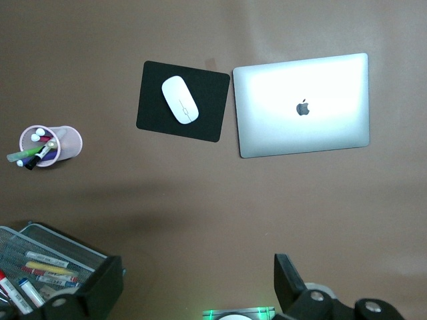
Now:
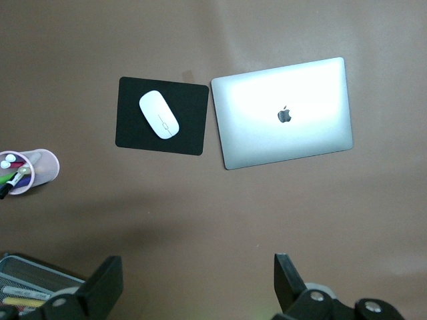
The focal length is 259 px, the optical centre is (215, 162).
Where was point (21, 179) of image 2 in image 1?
[48, 153]
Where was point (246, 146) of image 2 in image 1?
[262, 136]
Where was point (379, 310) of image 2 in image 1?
on the gripper
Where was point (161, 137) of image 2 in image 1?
[181, 122]
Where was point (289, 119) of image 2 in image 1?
[307, 113]
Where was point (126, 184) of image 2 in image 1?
[144, 165]
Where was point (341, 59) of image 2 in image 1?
[365, 55]
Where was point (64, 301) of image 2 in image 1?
on the gripper
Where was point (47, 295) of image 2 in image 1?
[66, 263]
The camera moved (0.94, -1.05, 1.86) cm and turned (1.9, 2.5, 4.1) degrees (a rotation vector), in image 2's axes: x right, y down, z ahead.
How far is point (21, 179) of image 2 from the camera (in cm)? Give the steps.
Same point in image 1: (48, 153)
Lens distortion: small
With the camera's turn undone = (48, 153) rotated by (-1.9, -2.5, -4.1) degrees = (32, 174)
Disparity in x = 32 − 21 = 11 px
Pixels from centre = 32 − 215 = -183 px
Depth = (focal length × move right − pixels from centre × move ahead) ÷ disparity = (259 × 0.94 − (-183) × 1.86) ÷ 11 = (243.46 − (-340.38)) ÷ 11 = 583.84 ÷ 11 = 53.1 cm
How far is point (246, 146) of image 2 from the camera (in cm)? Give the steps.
Same point in image 1: (262, 136)
Lens distortion: small
With the camera's turn undone = (262, 136) rotated by (-1.9, -2.5, -4.1) degrees = (249, 142)
Disparity in y = 142 − 146 = -4 px, too small to triangulate
Depth by eye ≈ 60.0 cm
